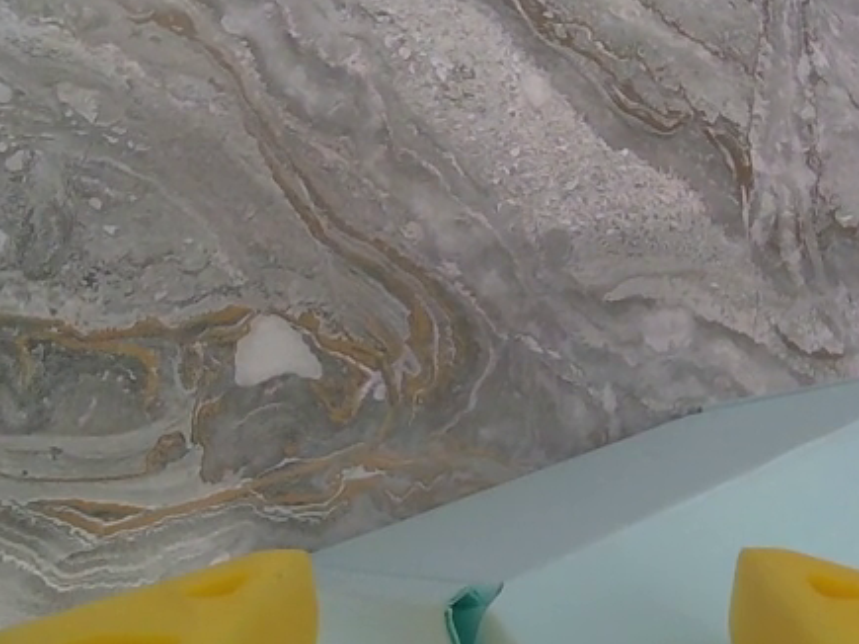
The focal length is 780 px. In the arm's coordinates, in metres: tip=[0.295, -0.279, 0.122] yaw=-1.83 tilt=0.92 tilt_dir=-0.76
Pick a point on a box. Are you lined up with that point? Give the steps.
Box: pixel (796, 518)
Where the gripper would land if lowered vertically: (479, 590)
Offset right in the image ≈ 0.056 m
Offset up in the image ≈ 0.010 m
Image right, in the arm's axes = (cos(yaw), sin(yaw)) = (cos(-1.83), sin(-1.83)) = (-0.256, -0.967)
Image up, in the arm's axes = (-sin(yaw), cos(yaw)) = (0.967, -0.256)
Move = offset right × image right + offset up × image up = 0.056 × (-0.256, -0.967) + 0.010 × (0.967, -0.256) = (-0.005, -0.057) m
New position = tip + move = (0.295, -0.279) + (-0.005, -0.057) = (0.290, -0.336) m
Length of the move = √((-0.005)² + (-0.057)²) = 0.057 m
Lined up (within 0.02 m)? 0.057 ≥ 0.02, so no
